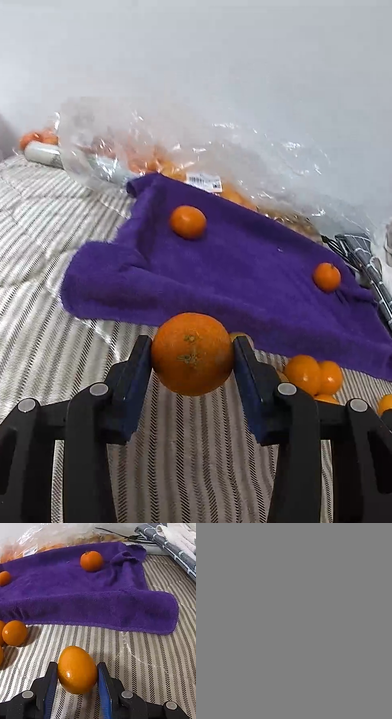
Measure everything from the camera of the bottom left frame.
<question>In this image, is the tangerine at (77,670) narrower than 1.6 cm? Answer yes or no.</question>
<answer>No</answer>
